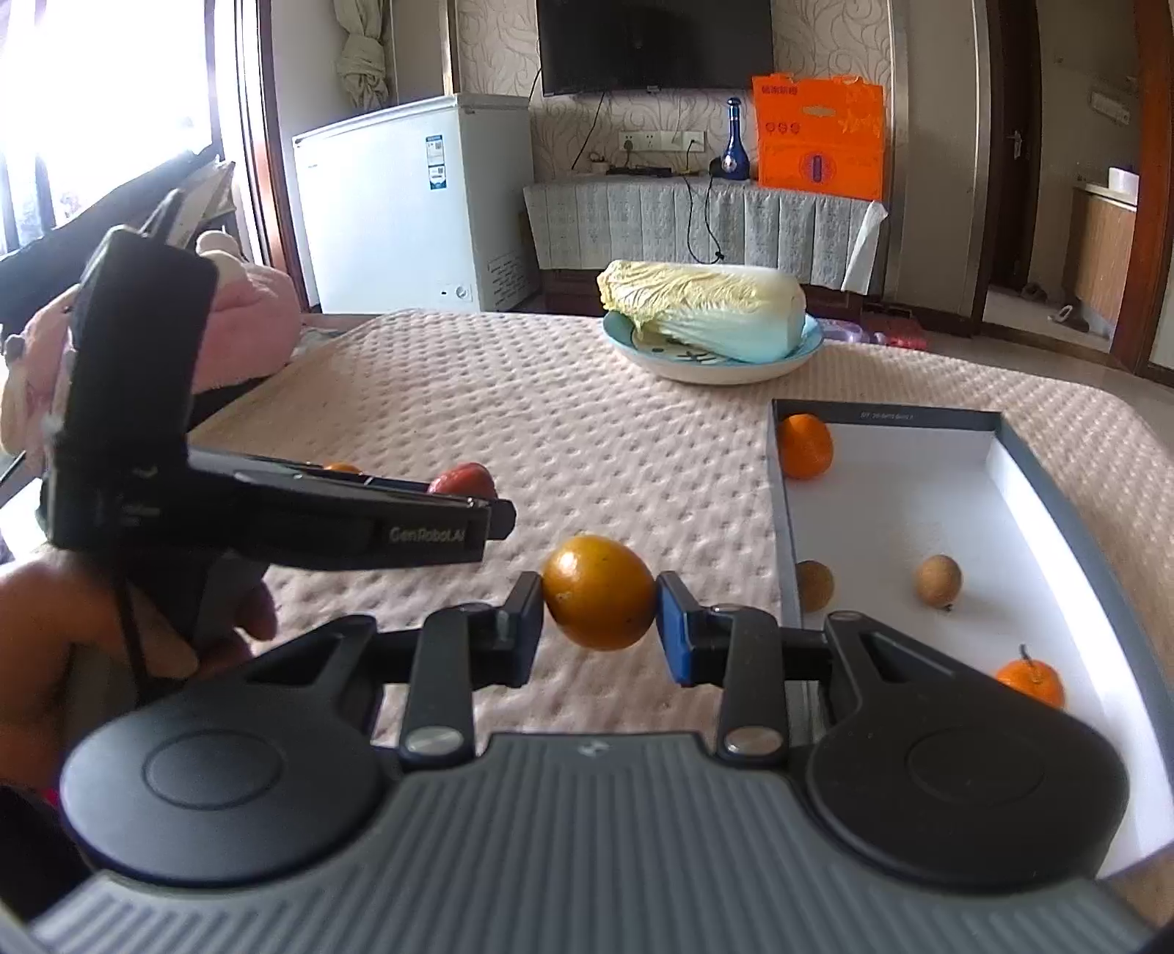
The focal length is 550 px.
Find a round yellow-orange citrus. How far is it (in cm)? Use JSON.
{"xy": [599, 602], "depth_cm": 12.4}
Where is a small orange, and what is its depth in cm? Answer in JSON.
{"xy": [806, 446], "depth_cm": 30.2}
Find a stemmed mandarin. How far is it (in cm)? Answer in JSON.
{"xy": [1032, 681], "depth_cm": 14.4}
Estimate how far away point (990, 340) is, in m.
1.789
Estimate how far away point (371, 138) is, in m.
1.573
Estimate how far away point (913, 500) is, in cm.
29.1
